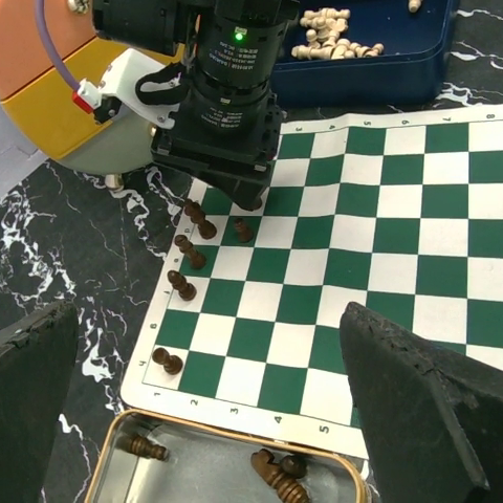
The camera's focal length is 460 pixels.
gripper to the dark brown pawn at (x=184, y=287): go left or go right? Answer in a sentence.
I'm going with left.
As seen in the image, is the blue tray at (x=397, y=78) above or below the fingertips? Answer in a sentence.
The blue tray at (x=397, y=78) appears above the fingertips in the image.
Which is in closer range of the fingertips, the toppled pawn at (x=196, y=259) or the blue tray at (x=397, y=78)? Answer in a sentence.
The toppled pawn — that one's closer.
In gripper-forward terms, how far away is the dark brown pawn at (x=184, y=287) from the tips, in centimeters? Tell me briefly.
About 16.6 centimetres, forward only.
